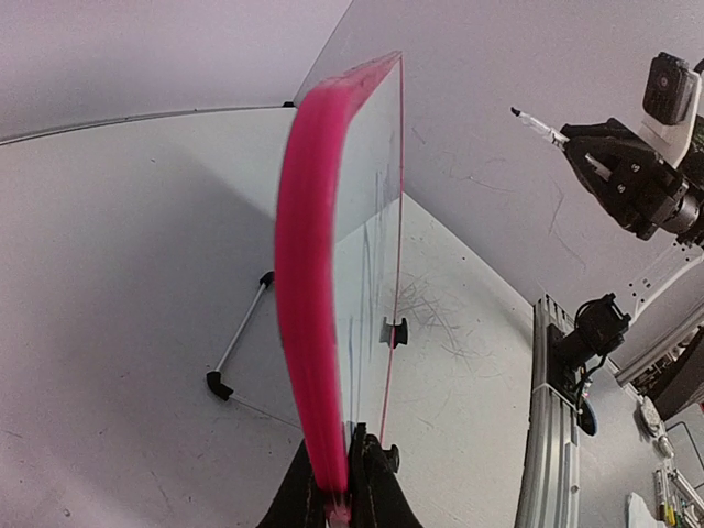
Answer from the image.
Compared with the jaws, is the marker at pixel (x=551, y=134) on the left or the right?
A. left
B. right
B
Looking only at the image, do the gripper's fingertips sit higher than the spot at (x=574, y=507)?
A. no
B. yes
B
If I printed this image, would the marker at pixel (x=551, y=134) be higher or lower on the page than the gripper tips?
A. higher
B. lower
A
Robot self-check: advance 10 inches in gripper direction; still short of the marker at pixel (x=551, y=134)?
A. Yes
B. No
B
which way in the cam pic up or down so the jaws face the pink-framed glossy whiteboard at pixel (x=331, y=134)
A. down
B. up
B
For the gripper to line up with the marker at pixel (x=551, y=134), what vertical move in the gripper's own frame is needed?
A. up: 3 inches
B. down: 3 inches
A
